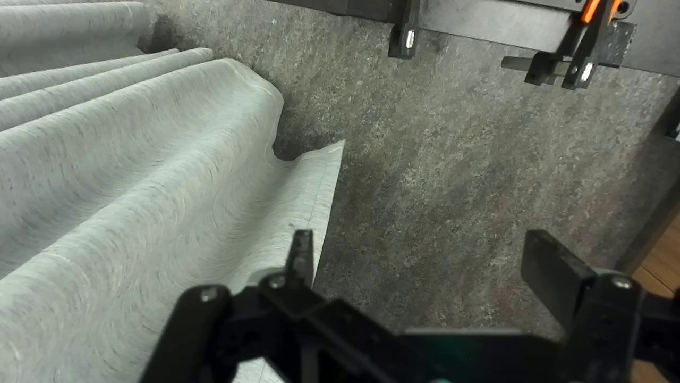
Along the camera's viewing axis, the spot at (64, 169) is 52.5 cm out.
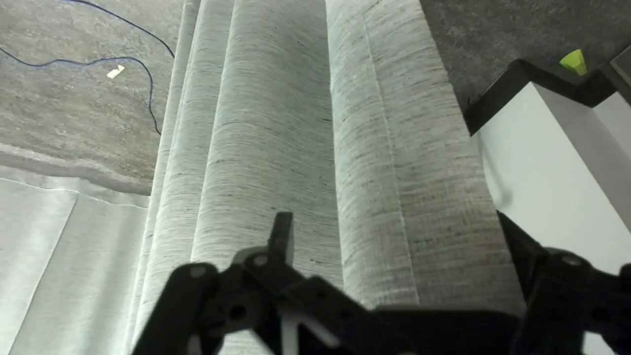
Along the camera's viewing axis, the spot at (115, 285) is 262.1 cm out.
